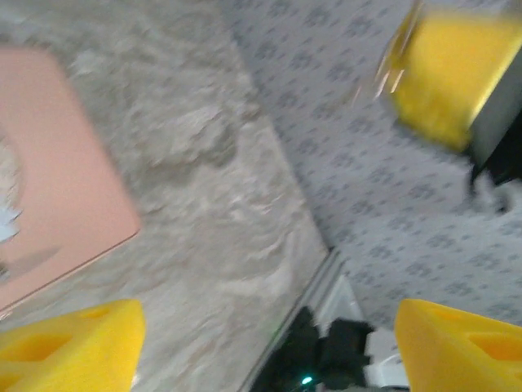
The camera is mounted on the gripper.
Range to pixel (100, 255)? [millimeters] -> 259 mm.
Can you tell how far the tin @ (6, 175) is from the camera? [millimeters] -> 222 mm.
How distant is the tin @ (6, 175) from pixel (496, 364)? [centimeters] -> 28.1 cm.
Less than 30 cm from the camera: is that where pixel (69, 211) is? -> Yes.
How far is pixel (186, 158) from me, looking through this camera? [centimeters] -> 47.6 cm.
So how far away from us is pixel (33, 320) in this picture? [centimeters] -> 28.1 cm.
